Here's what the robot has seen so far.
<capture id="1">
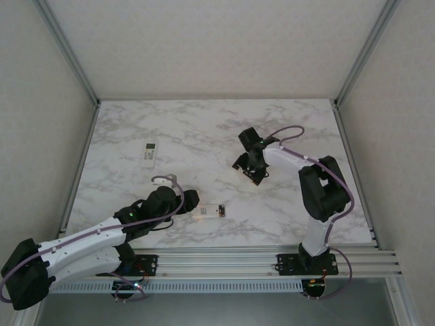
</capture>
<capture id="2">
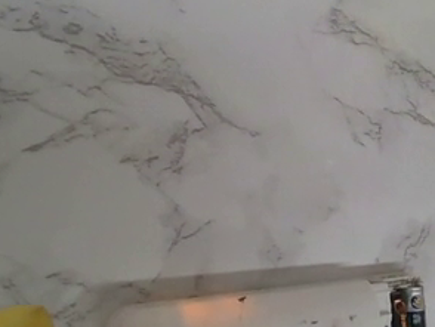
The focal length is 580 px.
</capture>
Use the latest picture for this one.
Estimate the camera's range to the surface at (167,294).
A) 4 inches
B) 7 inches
B
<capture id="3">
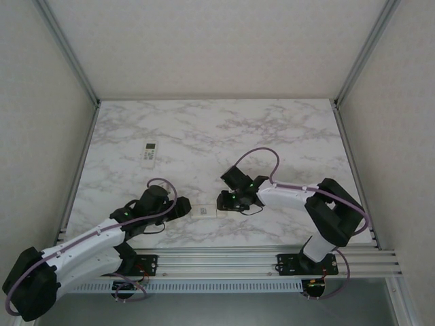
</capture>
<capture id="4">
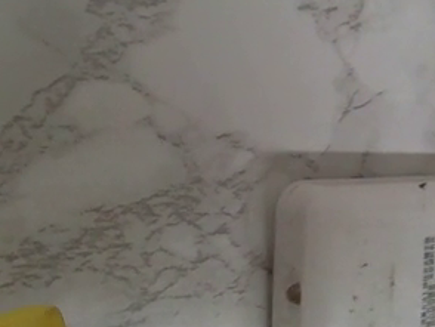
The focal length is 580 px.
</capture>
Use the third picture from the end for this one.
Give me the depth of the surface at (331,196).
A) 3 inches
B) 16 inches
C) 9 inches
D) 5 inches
C
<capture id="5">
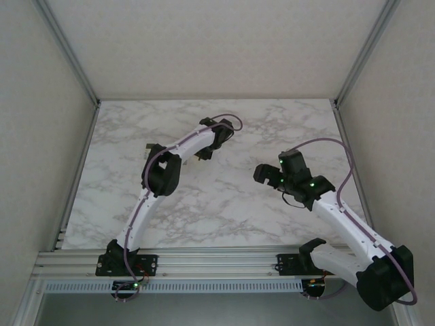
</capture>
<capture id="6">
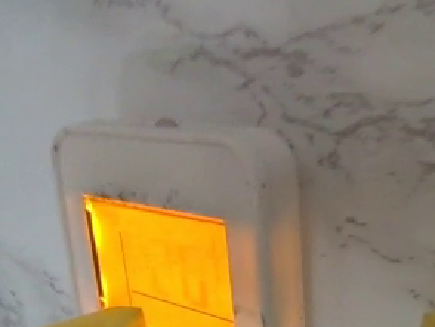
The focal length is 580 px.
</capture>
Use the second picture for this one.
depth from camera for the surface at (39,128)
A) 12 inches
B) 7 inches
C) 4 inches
B
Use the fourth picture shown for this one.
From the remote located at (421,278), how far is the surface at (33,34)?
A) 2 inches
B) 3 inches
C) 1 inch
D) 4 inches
D
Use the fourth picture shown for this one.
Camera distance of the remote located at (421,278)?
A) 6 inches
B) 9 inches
A
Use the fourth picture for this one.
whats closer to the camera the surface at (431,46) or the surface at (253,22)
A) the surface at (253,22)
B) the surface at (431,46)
A
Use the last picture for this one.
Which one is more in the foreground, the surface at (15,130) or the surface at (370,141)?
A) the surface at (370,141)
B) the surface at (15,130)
A
